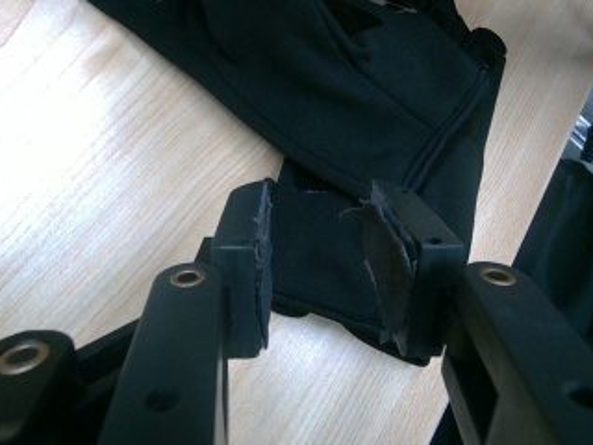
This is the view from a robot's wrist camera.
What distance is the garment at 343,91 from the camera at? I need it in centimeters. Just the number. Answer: 18.9
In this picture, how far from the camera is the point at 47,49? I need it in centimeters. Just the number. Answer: 16.8
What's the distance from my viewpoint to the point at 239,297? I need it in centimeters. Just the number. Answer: 8.3
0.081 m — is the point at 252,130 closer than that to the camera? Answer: no
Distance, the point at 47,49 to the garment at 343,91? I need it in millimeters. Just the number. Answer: 130
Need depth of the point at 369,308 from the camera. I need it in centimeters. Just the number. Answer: 16.1
